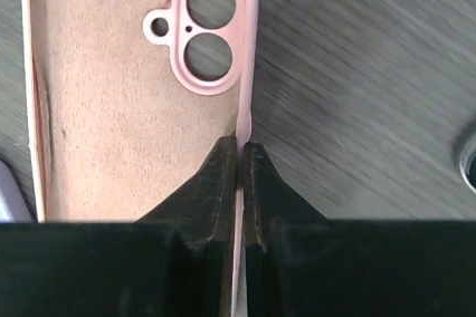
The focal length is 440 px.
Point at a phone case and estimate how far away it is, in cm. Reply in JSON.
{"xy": [123, 121], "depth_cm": 15.7}
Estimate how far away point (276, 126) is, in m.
0.153
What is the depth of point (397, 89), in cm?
14.4
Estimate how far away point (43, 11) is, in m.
0.149
